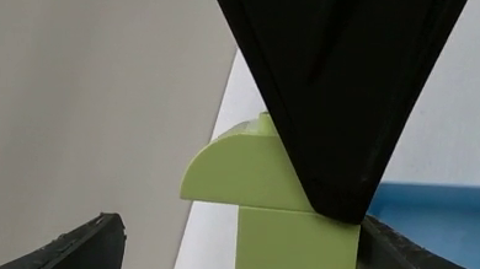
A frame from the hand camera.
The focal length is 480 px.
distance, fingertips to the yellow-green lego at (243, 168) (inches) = 1.2
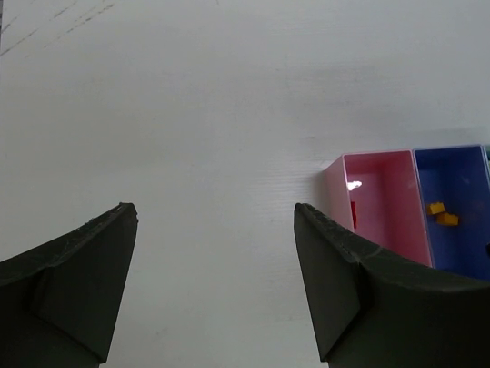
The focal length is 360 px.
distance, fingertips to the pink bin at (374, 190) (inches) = 13.0
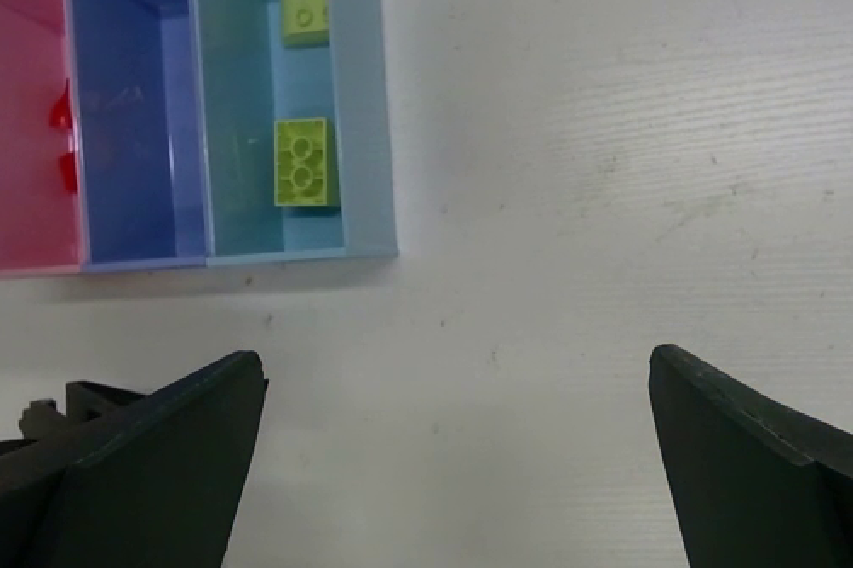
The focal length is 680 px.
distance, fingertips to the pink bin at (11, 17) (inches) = 15.9
